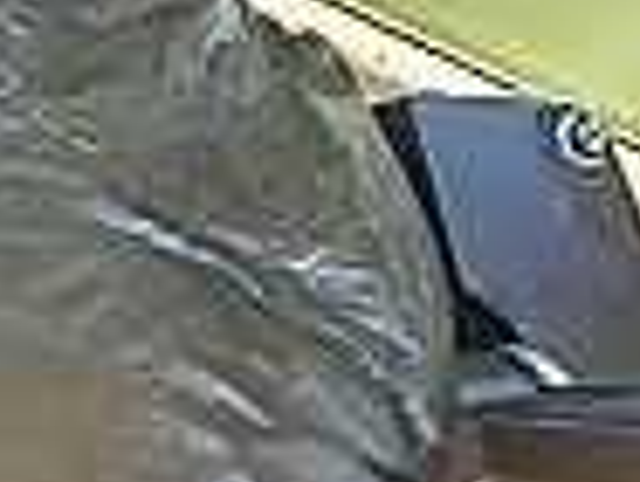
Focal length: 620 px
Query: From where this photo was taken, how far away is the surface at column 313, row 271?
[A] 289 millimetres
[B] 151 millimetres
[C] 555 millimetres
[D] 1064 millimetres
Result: [B] 151 millimetres
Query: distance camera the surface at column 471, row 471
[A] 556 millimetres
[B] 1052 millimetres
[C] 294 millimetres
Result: [C] 294 millimetres
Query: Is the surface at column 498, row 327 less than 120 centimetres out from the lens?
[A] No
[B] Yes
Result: [B] Yes
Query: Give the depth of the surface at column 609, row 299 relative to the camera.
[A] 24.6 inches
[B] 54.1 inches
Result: [A] 24.6 inches
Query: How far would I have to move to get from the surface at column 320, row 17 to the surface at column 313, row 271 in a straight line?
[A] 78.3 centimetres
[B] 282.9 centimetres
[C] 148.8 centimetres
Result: [A] 78.3 centimetres
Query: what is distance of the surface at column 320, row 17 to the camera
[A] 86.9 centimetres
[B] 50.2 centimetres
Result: [A] 86.9 centimetres
